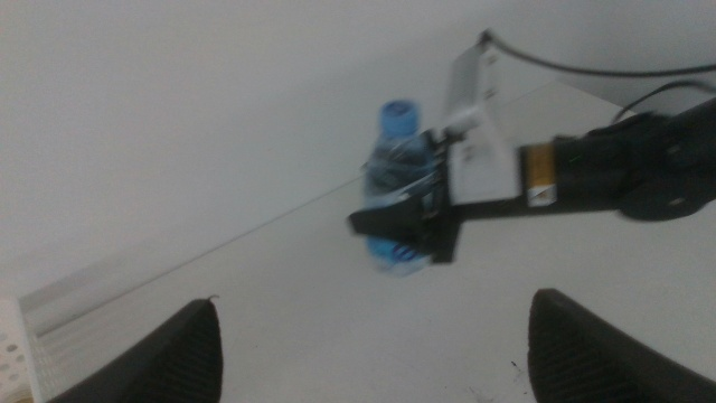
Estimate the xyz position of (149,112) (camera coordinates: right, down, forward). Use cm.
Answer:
(-22.3, -9.5, 54.4)

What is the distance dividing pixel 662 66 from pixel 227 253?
77.4 centimetres

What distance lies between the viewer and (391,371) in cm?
51.1

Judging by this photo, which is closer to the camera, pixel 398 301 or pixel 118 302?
pixel 398 301

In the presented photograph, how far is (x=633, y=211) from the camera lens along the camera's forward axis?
1.135 feet

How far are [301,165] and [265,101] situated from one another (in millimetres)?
113

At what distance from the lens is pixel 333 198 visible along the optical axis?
731 mm

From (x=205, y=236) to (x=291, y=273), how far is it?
0.430 ft

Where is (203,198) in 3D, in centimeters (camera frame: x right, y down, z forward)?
(-19.5, -0.3, 63.8)

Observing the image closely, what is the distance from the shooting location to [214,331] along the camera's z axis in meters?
0.114

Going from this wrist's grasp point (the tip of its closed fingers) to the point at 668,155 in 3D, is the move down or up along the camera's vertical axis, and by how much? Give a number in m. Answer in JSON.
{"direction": "up", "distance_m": 0.060}

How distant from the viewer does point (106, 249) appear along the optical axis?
1.977 ft

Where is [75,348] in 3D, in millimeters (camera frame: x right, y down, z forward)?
(-329, 172, 592)

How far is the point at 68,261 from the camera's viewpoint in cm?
58.5

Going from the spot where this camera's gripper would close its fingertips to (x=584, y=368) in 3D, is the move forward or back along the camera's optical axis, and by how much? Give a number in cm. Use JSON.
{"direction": "back", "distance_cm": 2.6}

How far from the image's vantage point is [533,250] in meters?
0.603

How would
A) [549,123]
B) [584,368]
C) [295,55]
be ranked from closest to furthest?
[584,368] → [295,55] → [549,123]

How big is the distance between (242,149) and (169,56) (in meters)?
0.144

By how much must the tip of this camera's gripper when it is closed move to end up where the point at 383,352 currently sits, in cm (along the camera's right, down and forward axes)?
(2.2, 12.6, 40.9)

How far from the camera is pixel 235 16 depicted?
539 mm

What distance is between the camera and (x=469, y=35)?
2.397ft

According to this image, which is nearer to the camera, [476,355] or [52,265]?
[476,355]

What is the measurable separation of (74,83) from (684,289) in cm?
64.8

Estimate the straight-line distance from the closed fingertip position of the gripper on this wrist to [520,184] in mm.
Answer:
270

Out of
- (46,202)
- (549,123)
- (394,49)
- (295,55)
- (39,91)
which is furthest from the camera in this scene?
(549,123)

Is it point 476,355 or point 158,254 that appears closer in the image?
point 476,355

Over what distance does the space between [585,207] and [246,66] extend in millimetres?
392
